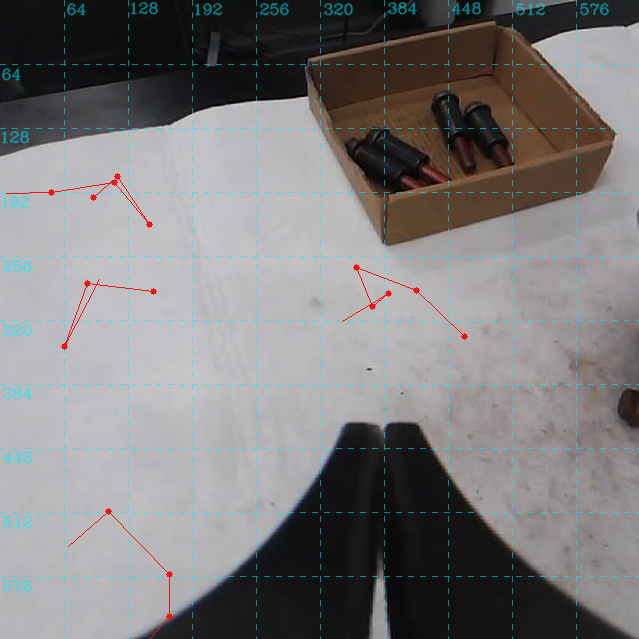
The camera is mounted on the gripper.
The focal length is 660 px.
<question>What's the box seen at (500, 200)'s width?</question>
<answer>0.168 m.</answer>
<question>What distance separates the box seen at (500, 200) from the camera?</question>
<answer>0.408 m.</answer>
